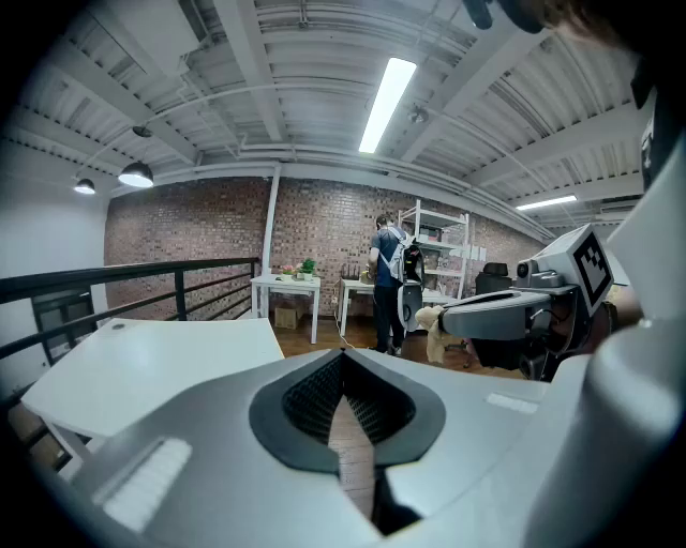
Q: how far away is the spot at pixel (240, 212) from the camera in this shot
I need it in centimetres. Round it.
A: 243 centimetres.
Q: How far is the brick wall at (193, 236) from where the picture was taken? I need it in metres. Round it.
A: 2.32 metres.
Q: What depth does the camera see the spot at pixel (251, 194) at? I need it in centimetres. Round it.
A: 243 centimetres.
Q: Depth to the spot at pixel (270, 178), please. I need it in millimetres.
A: 2456 millimetres.
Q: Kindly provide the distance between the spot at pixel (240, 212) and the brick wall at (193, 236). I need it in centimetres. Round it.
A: 106 centimetres.
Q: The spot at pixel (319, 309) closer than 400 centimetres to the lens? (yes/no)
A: Yes.
